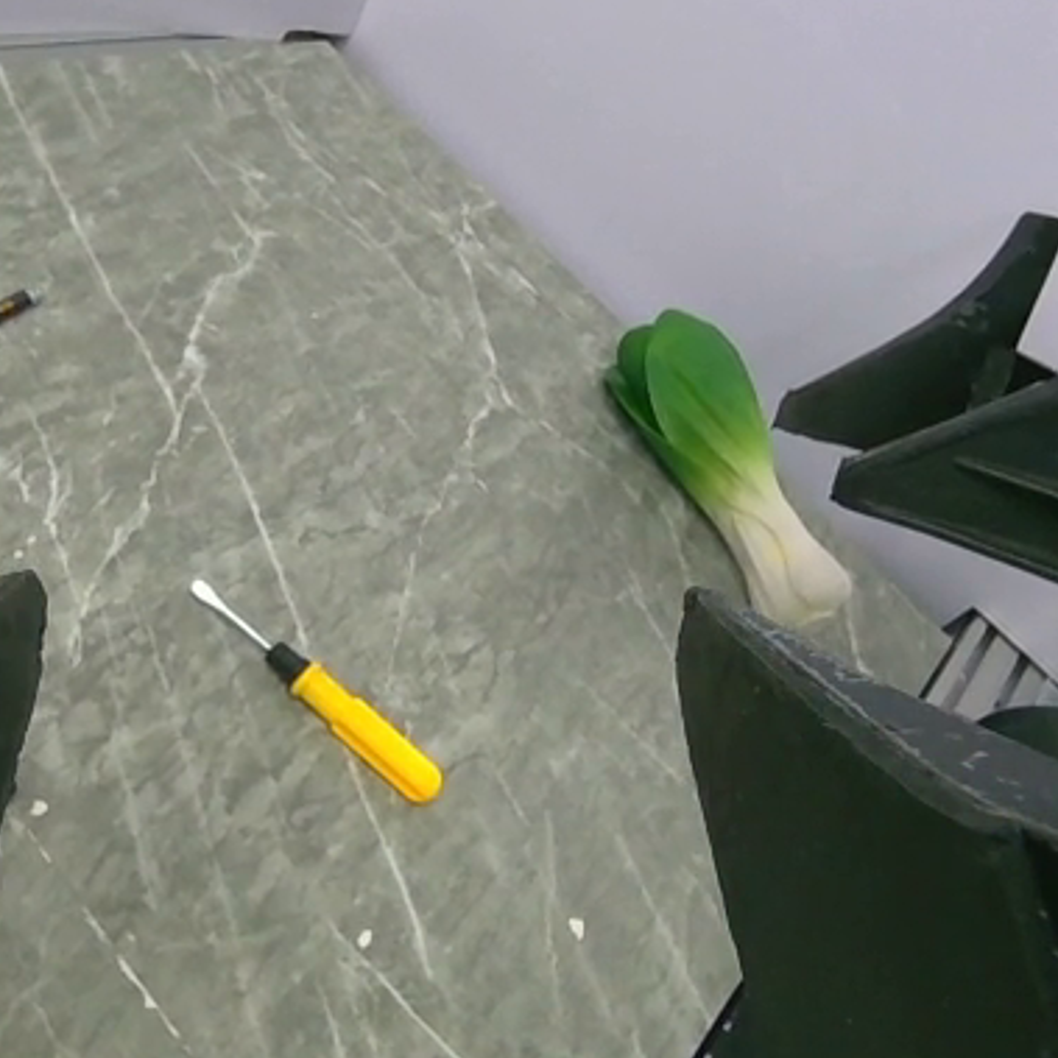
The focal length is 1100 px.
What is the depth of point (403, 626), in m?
0.56
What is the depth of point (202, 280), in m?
0.67
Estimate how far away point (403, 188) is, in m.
0.84
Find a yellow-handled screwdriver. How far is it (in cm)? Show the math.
Location: (358, 724)
Edges: (197, 581), (435, 794)
Apparent size = √((435 - 197)² + (794 - 581)²) = 319 px
Actual size ≈ 15.0 cm
Distance = focal length · actual size / apparent size = 1100 · 15.0 / 319 = 51.7 cm
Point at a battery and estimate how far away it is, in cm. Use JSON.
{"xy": [9, 305], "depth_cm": 58.8}
